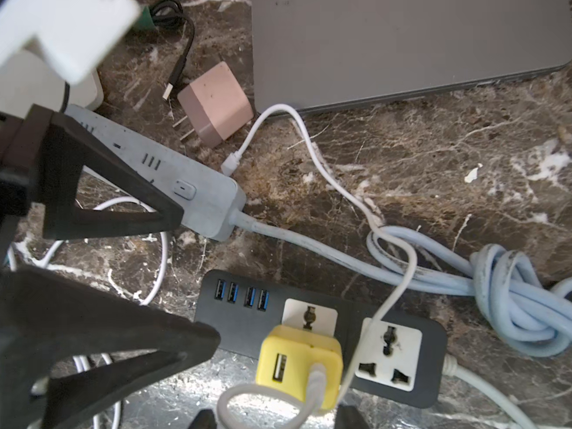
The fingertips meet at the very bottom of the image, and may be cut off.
Query: how far till the fingertips are even with the black power strip
[centimeters] Write numbers in words.
Result: nine centimetres
Query: how far till the fingertips are even with the yellow cube
[centimeters] Write numbers in words.
Result: four centimetres
Query: how far till the fingertips are even with the pink adapter
[centimeters] Write numbers in words.
Result: eighteen centimetres
Query: State whether the black power strip appears left or right of the gripper.
Result: left
